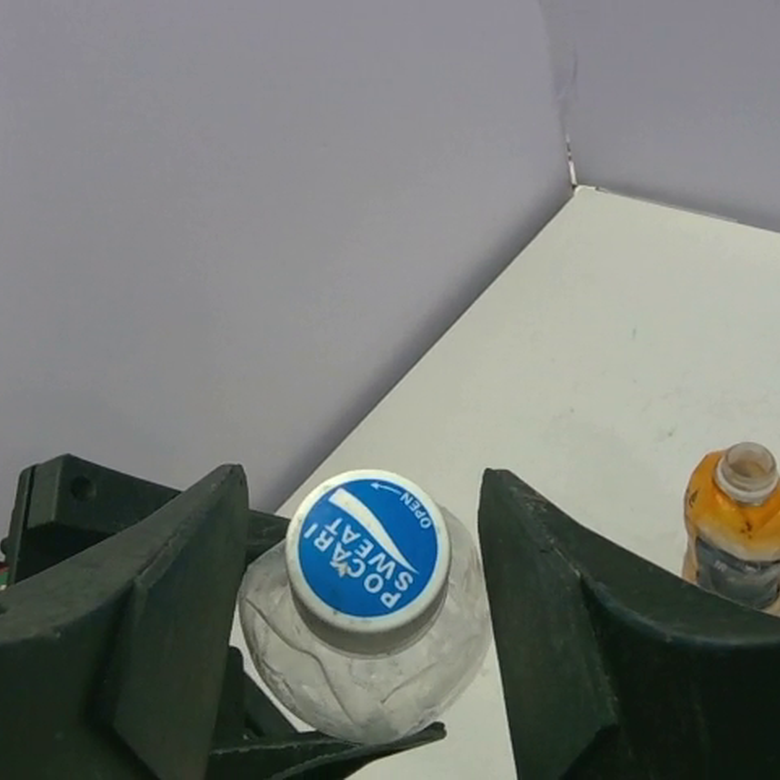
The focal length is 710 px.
[request] To shift the view from the blue cap located at x=368, y=551 toward the orange bottle located at x=741, y=511, should the camera pan left or right?
[reply] right
[request] A curtain drawn sideways across the camera's view hides the orange bottle located at x=741, y=511 sooner than the blue cap located at x=368, y=551. Was it drawn from the right or left?
[reply] right
